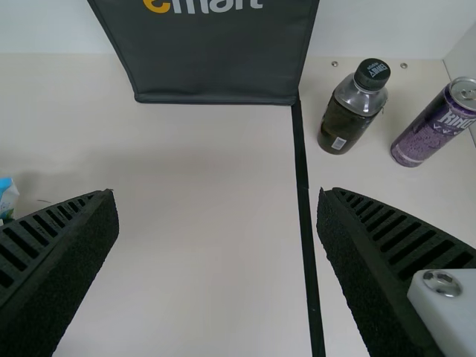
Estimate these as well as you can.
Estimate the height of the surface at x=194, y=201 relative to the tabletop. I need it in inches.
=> about 0.0 inches
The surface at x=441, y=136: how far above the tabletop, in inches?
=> about 3.8 inches
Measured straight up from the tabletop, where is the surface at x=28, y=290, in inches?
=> about 14.3 inches
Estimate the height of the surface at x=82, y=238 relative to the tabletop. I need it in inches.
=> about 13.6 inches
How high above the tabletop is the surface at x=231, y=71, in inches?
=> about 2.8 inches
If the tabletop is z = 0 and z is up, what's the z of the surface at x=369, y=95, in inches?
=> about 5.5 inches
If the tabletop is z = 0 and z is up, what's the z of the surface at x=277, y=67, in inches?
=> about 3.2 inches
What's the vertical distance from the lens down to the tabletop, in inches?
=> about 17.1 inches
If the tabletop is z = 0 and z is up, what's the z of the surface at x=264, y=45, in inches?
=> about 4.9 inches
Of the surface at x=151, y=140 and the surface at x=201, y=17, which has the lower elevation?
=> the surface at x=151, y=140
